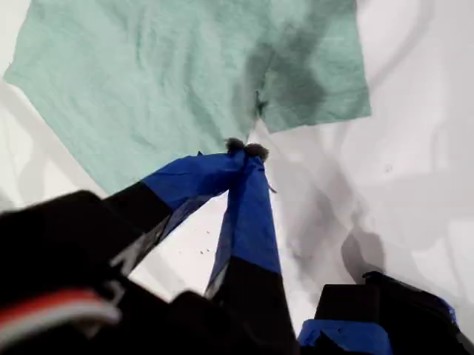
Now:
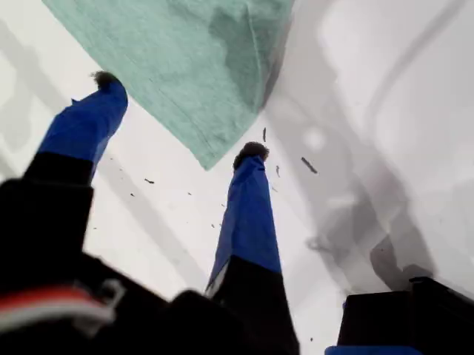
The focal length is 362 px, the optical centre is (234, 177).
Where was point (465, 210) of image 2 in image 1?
[391, 208]
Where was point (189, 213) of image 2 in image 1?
[181, 244]
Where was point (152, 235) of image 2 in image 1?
[151, 270]
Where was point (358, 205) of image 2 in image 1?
[313, 217]
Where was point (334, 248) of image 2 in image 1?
[301, 256]
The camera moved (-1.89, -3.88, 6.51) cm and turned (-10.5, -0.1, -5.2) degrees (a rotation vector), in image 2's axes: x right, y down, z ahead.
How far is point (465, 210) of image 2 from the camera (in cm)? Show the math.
Match in image 1: (391, 208)
Lens distortion: small
With the camera's turn undone = (391, 208) rotated by (10.5, 0.1, 5.2) degrees = (391, 156)
Parallax in x = 391 - 465 = -74 px
Pixels from centre = 391 - 234 = 157 px
Depth = (focal length * move right - pixels from centre * move ahead) / parallax = (362 * (-1.89) - 157 * 6.51) / (-74) = (-684.18 - 1022.07) / (-74) = -1706.25 / (-74) = 23.1 cm
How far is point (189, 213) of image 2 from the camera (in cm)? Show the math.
Match in image 1: (181, 244)
Lens distortion: small
With the camera's turn undone = (181, 244) rotated by (10.5, 0.1, 5.2) degrees = (180, 172)
Parallax in y = 172 - 213 = -41 px
Pixels from centre = 172 - 177 = -5 px
Depth = (focal length * move down - pixels from centre * move ahead) / parallax = (362 * (-3.88) - (-5) * 6.51) / (-41) = (-1404.56 - (-32.55)) / (-41) = -1372.01 / (-41) = 33.5 cm
